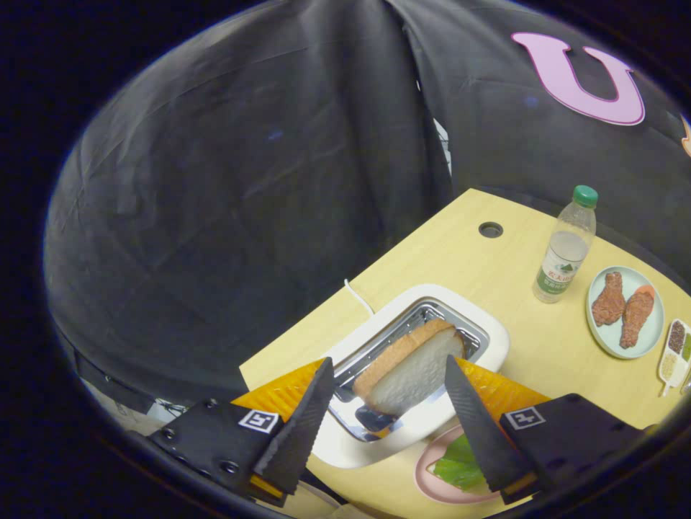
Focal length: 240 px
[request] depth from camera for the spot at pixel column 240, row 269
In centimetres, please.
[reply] 61.7 centimetres
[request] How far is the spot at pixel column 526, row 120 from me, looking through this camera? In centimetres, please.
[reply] 32.6 centimetres
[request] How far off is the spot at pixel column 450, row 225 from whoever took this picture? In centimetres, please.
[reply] 50.9 centimetres
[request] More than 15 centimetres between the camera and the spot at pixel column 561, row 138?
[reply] yes
